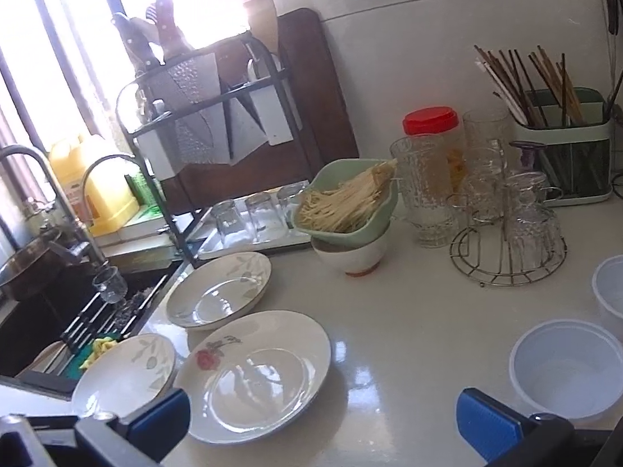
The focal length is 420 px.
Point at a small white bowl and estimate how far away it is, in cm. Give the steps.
Position in the image: (359, 260)
Opposite edges: (321, 259), (386, 249)
Size in the image = sqrt((386 - 321)**2 + (259 - 249)**2) = 66 px
Physical size ~ 9.2 cm
Depth = focal length * physical size / size in the image = 420 * 9.2 / 66 = 58.5 cm
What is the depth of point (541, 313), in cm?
44.5
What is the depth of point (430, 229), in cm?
59.3
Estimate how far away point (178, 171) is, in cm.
68.5
